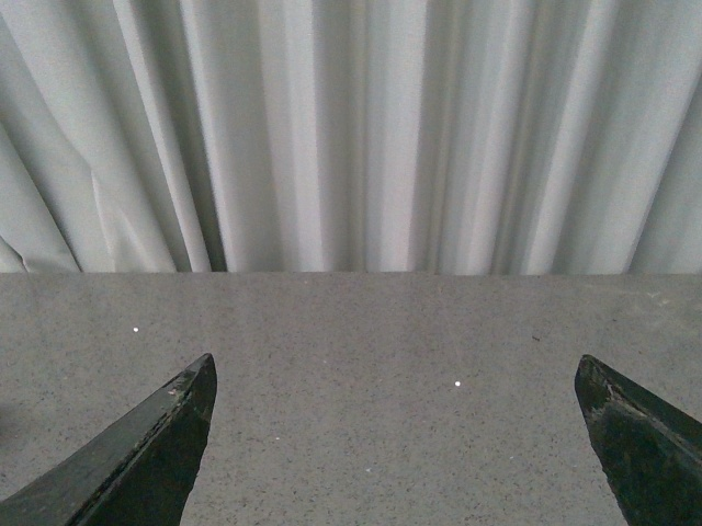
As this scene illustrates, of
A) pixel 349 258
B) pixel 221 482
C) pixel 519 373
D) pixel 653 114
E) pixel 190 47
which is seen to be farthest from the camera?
pixel 349 258

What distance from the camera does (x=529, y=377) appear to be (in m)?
0.484

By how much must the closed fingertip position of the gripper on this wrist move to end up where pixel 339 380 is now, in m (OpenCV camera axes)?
(-0.021, 0.102, 0.382)

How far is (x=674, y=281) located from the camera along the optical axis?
2.139 feet

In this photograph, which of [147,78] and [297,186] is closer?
[147,78]

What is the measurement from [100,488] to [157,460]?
0.013m

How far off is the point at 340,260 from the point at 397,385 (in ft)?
0.922

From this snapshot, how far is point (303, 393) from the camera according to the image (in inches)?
18.33

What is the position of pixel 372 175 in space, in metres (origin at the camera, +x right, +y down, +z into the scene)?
(0.031, -0.137, 0.648)

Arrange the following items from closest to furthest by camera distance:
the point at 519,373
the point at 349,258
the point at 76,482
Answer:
the point at 76,482 → the point at 519,373 → the point at 349,258

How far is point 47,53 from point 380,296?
0.500 metres

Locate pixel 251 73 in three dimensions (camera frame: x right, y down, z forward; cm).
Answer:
(-13.2, -25.8, 57.5)

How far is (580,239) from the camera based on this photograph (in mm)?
698

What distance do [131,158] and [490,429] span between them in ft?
1.845

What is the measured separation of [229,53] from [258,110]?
8.1cm

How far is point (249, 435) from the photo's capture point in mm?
421

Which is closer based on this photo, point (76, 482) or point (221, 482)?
point (76, 482)

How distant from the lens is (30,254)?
2.165 feet

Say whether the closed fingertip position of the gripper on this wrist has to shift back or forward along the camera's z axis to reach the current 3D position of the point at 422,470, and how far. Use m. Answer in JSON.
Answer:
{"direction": "forward", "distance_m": 0.287}

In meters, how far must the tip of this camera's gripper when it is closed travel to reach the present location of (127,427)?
0.053

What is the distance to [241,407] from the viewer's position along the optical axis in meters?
0.450

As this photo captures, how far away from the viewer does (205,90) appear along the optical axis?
1.788 feet

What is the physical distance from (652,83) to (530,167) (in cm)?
17.1

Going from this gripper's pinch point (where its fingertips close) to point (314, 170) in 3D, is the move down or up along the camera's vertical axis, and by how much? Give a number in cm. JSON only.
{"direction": "up", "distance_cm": 15.9}

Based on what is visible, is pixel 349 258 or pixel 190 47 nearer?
pixel 190 47

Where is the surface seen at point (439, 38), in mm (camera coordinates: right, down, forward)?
(109, -286, 540)

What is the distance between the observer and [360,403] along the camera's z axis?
0.453m
